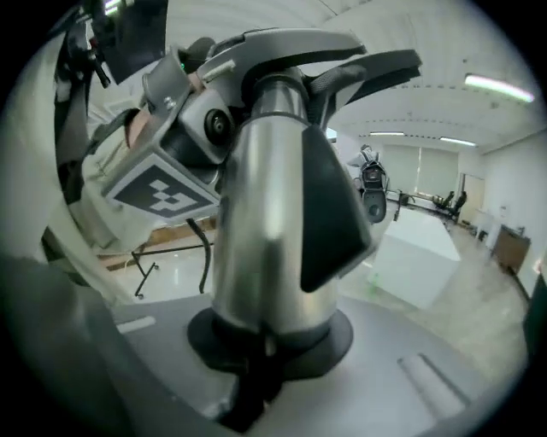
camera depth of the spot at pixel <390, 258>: 83.9 centimeters.
